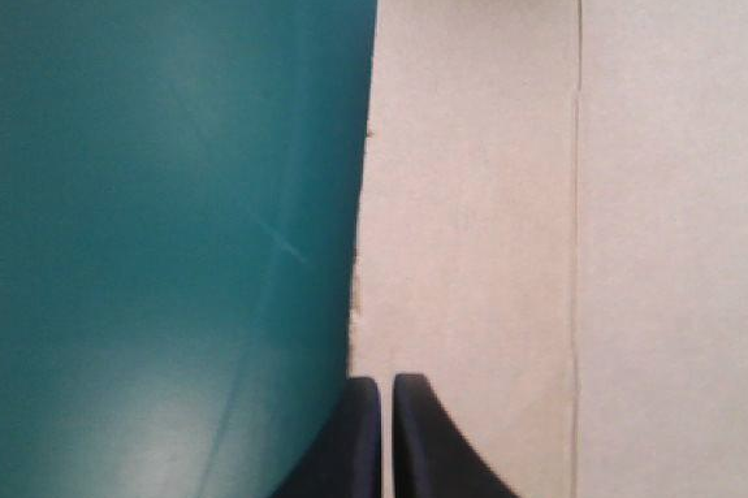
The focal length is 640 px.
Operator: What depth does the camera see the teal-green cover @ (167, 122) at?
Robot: 32.3 centimeters
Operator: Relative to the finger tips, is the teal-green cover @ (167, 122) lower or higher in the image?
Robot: higher
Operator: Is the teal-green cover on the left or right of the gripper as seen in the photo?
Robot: left
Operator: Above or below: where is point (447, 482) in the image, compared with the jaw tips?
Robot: below
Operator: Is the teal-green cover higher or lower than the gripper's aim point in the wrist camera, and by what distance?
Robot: 1.9 centimeters up
